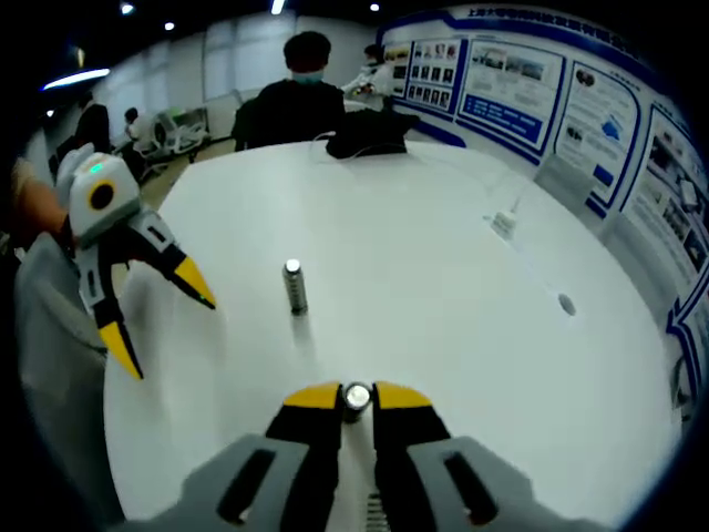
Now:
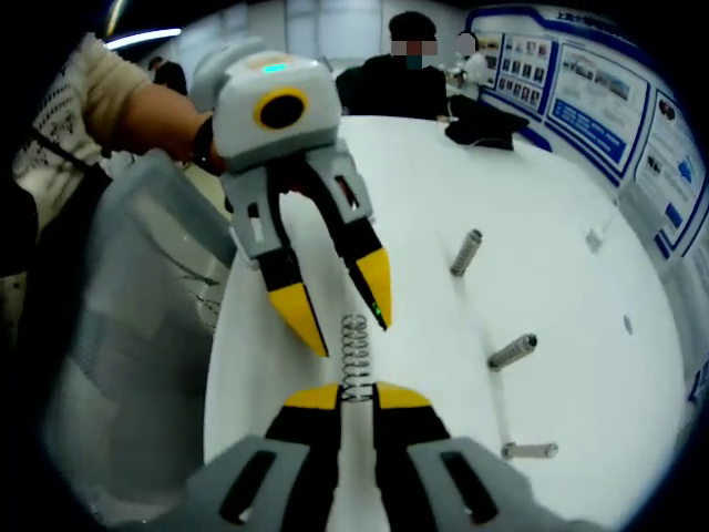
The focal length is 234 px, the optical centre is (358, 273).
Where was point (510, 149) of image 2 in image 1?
[402, 151]
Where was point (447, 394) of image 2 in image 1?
hidden
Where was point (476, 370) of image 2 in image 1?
hidden
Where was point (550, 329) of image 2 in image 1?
[438, 352]
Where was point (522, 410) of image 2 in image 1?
hidden
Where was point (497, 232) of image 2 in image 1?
[363, 248]
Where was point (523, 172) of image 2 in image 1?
[414, 172]
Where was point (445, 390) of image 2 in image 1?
hidden
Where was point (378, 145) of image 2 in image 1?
[249, 179]
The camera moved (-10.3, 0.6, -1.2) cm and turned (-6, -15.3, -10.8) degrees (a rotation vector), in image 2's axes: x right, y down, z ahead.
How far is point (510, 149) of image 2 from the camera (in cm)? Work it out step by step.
In image 1: (402, 151)
Lens distortion: too large to triangulate
Depth by eye ≈ 49.7 cm
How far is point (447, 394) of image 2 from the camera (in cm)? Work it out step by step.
In image 1: hidden, so can't triangulate
Depth by eye ≈ 16.0 cm
